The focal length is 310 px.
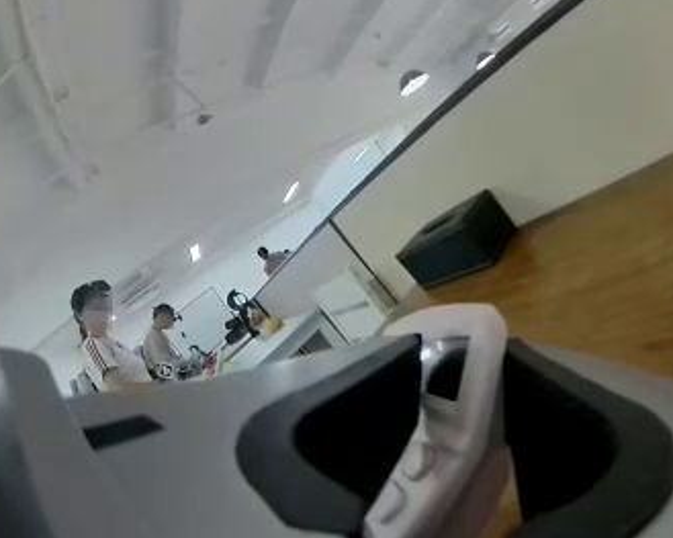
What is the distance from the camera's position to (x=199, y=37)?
2917 millimetres

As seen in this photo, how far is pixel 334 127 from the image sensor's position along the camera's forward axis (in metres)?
4.987

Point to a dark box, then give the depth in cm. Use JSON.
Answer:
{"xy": [457, 234], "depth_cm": 46.8}

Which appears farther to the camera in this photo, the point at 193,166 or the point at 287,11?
the point at 193,166

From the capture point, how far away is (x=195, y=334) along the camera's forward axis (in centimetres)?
512.3

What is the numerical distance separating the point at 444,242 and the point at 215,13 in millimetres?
3744

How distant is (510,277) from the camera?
1.289 feet

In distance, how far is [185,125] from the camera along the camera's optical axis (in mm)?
3915

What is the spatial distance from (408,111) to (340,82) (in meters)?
1.521

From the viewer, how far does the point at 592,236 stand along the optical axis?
288 mm

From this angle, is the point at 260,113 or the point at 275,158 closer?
the point at 260,113

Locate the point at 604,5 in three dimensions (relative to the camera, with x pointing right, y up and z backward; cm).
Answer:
(30.0, 31.4, -18.3)

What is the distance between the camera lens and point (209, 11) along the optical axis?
2671 mm

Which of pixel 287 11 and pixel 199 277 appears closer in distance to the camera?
pixel 287 11

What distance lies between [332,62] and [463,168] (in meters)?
4.864

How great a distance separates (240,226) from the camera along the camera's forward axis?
5.459 m

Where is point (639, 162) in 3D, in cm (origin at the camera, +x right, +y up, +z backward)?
(41.1, 12.8, -27.1)

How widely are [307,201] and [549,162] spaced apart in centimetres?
587.4
